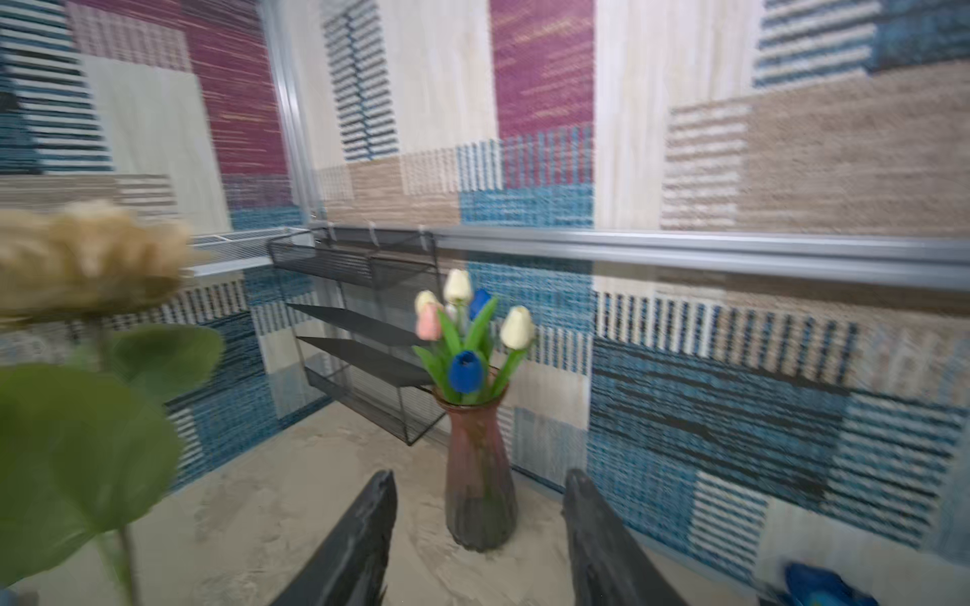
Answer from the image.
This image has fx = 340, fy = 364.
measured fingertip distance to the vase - 39.8 cm.
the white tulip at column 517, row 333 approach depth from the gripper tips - 25.4 cm.
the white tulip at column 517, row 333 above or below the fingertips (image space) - Above.
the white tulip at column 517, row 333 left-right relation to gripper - Right.
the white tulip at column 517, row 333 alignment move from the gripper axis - Right by 4.4 cm, then down by 11.1 cm.
